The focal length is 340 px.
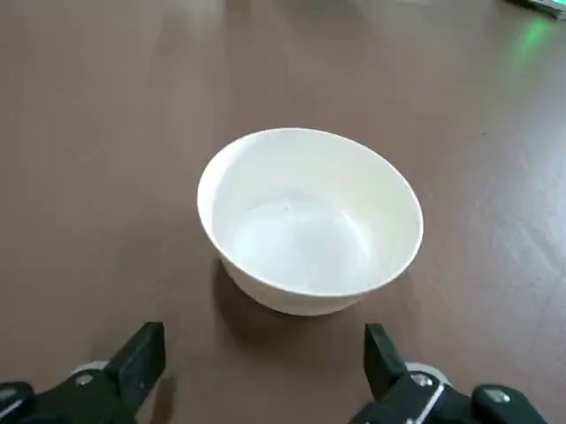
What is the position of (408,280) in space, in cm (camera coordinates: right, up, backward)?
(7.6, -3.9, -21.0)

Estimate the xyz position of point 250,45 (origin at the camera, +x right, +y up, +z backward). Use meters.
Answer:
(-0.039, 0.198, -0.394)

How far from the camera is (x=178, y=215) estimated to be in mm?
221

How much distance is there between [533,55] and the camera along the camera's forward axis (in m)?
0.483

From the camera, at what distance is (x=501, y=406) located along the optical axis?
0.279ft

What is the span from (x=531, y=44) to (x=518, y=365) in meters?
0.528

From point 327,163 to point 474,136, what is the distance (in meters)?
0.187

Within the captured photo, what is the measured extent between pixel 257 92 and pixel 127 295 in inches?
8.94

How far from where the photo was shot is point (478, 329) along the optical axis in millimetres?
195

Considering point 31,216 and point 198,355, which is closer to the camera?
point 198,355

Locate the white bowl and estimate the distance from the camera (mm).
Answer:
[309,222], 226 mm

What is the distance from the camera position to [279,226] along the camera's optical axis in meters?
0.221

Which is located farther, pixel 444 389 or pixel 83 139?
pixel 83 139

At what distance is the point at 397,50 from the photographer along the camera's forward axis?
435 mm

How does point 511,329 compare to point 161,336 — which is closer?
point 161,336

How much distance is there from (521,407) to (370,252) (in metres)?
0.129

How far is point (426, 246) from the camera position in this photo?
23.0cm

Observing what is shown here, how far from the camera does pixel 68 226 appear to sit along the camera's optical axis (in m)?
0.206
